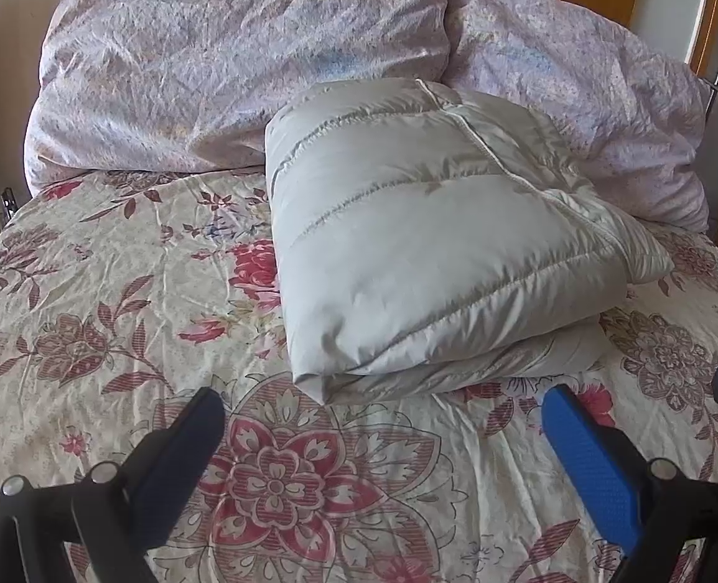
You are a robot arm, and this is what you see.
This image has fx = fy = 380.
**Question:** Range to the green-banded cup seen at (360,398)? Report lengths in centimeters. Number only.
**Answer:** no green-banded cup visible

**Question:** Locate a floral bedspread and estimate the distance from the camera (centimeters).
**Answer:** (138,314), 27.3 centimetres

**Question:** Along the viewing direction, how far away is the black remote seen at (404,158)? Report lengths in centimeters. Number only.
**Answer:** not visible

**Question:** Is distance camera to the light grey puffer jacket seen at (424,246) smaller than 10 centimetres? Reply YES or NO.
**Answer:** NO

